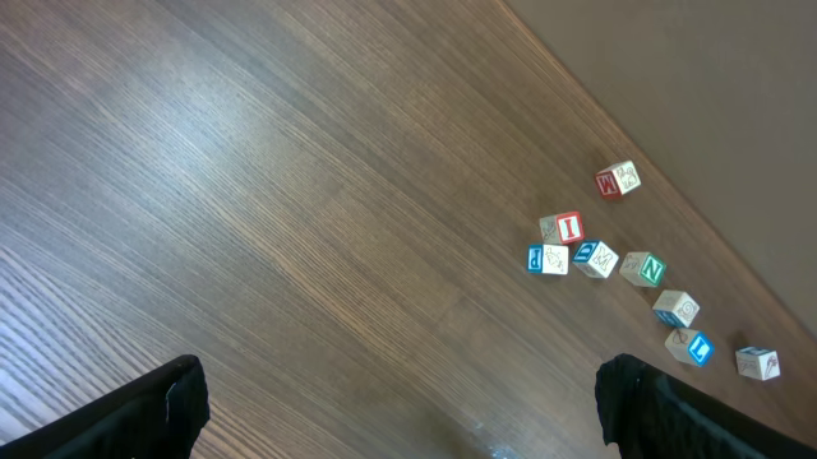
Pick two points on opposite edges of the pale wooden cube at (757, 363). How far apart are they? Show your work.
Actual size: about 3.7 cm
Opposite edges: (755, 347), (760, 378)
Size in pixels = sqrt((760 - 755)^2 + (378 - 347)^2) = 31 px
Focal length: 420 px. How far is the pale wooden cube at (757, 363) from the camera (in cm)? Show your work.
Depth = focal length * actual size / size in pixels = 420 * 3.7 / 31 = 50.1 cm
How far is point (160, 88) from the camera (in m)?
0.372
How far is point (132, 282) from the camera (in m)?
0.353
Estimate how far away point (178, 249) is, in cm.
36.5
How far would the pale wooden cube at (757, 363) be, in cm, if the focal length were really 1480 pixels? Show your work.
Depth = focal length * actual size / size in pixels = 1480 * 3.7 / 31 = 176.6 cm
